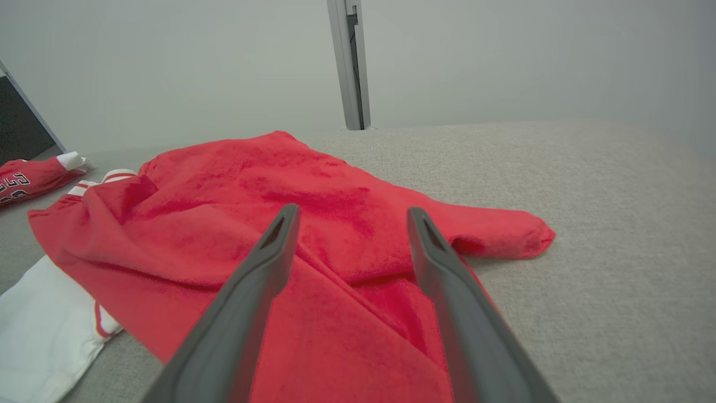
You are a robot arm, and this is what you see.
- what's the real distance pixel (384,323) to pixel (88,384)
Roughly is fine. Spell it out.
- eighteen centimetres
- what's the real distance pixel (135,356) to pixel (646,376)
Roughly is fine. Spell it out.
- twenty-seven centimetres
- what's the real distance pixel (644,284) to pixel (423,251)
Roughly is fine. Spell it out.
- seventeen centimetres
